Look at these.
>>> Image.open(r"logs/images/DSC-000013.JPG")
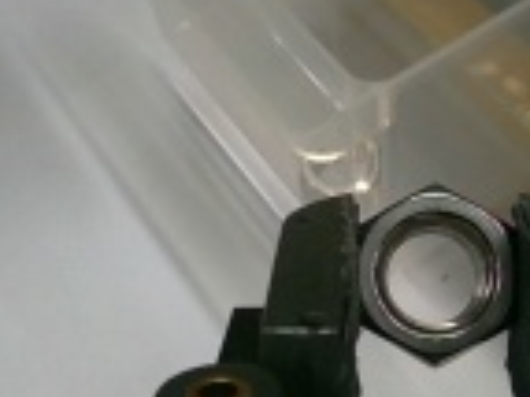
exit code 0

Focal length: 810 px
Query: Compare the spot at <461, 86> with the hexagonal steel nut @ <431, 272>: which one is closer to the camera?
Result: Looks like the hexagonal steel nut @ <431, 272>.
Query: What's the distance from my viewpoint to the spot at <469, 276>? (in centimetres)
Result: About 9.0 centimeters.
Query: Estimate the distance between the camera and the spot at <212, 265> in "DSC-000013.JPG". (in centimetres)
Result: Somewhere near 23.9 centimeters.
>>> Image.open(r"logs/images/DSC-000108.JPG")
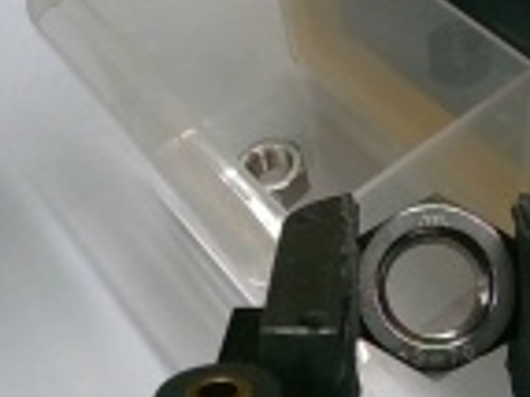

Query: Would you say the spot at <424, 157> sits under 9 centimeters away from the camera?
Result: no
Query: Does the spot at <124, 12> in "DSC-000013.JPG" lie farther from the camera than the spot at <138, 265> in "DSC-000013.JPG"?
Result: yes
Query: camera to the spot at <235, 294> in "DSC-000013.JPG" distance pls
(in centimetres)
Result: It's 23.3 centimeters away.
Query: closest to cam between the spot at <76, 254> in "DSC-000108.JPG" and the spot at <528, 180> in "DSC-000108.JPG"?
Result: The spot at <528, 180> in "DSC-000108.JPG" is closer.
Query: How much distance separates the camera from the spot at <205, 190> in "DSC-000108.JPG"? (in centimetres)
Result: Roughly 17.7 centimeters.
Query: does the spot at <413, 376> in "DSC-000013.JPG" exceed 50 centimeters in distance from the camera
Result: no
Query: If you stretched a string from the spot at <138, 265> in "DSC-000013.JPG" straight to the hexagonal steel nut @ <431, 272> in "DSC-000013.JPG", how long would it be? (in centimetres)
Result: It comes to 16.2 centimeters.
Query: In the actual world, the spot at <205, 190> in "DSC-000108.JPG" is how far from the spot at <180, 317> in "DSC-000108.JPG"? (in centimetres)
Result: Straight line: 10.3 centimeters.
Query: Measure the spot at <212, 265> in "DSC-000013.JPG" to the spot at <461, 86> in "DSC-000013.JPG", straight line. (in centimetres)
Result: approx 11.1 centimeters
